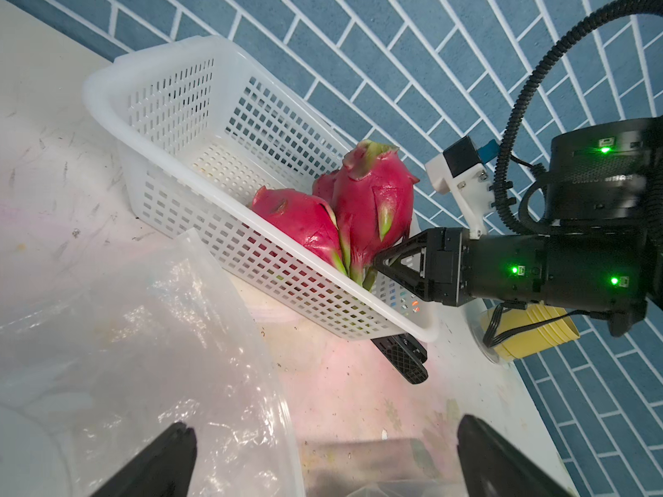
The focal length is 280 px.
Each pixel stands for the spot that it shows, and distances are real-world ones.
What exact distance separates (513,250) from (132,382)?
29.4 centimetres

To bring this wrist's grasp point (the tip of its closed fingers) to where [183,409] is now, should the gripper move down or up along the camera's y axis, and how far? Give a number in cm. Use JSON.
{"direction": "down", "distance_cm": 5.7}

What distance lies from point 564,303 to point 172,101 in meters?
0.374

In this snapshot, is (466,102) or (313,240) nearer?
(313,240)

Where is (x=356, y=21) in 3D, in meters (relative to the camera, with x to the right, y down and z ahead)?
(0.034, -0.285, 0.394)

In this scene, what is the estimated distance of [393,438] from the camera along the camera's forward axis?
30.9 cm

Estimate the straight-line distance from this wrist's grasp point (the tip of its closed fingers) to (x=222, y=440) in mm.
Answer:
161

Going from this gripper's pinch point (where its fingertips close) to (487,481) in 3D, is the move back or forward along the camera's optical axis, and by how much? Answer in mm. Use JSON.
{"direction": "back", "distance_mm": 19}

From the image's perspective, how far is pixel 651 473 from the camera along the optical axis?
1.608 feet

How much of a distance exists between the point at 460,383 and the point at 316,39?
54.6cm

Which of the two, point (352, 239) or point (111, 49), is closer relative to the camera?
point (352, 239)

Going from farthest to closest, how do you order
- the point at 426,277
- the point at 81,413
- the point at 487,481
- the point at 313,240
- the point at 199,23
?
the point at 199,23, the point at 313,240, the point at 426,277, the point at 81,413, the point at 487,481

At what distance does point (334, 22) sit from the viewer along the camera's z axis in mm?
392

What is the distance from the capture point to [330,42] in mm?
409

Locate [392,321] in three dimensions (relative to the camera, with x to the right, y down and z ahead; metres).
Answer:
(0.061, 0.070, 0.276)

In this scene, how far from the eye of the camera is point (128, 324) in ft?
0.683

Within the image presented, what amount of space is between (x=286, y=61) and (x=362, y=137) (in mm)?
172

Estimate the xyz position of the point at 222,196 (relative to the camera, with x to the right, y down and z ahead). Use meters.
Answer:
(-0.079, -0.035, 0.202)

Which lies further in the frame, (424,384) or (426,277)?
(424,384)

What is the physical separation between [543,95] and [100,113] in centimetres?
62.4

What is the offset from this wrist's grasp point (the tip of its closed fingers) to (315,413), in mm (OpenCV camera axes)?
(-14, 96, 173)

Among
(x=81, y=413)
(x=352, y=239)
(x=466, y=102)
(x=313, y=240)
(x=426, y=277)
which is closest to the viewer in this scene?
(x=81, y=413)

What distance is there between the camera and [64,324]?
18.5 cm

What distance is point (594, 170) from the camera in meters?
0.171

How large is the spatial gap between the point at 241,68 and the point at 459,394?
0.549m

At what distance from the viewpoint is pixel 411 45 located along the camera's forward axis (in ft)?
1.387

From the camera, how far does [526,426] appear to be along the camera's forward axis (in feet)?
1.748
